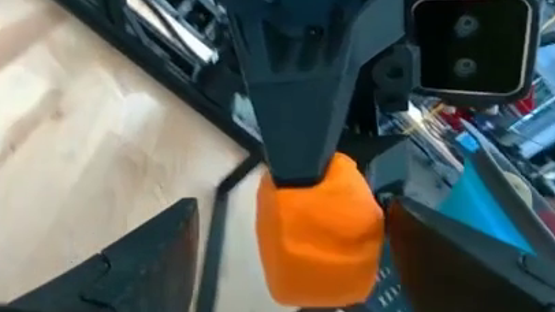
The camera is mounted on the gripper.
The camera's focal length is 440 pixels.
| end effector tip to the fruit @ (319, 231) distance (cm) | 0.8 |
